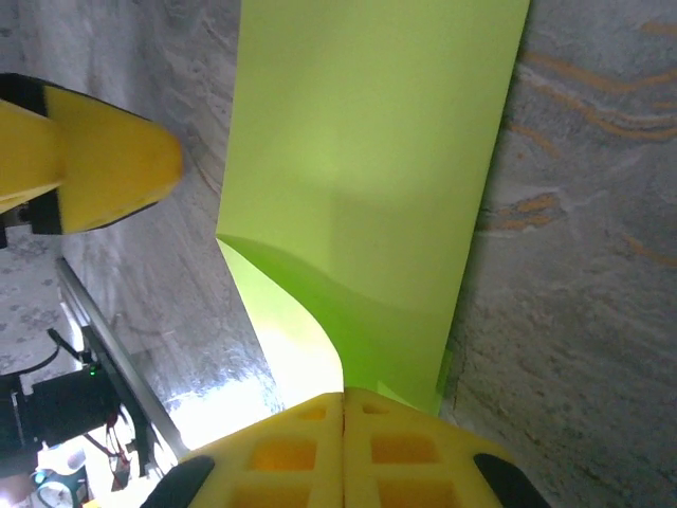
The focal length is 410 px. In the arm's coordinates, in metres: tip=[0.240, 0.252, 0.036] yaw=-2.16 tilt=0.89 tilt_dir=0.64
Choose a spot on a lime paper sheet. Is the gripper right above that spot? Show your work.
Lime paper sheet: at (370, 101)
Spot straight below the gripper: (404, 381)
Gap right in the picture ≈ -0.009 m
Gap up in the picture ≈ 0.070 m
Picture right, in the arm's axes = (cos(yaw), sin(yaw)) = (cos(-2.16), sin(-2.16)) = (-0.556, -0.831)
Picture up, in the arm's axes = (-sin(yaw), cos(yaw)) = (0.831, -0.556)
Move = gap right * picture right + gap up * picture up = -0.009 * (-0.556, -0.831) + 0.070 * (0.831, -0.556) = (0.063, -0.031) m
Target = tip + move = (0.240, 0.252) + (0.063, -0.031) = (0.303, 0.221) m
Distance to move = sqrt(0.063^2 + (-0.031)^2) = 0.070 m
Lined up (within 0.02 m)? 0.070 >= 0.02, so no
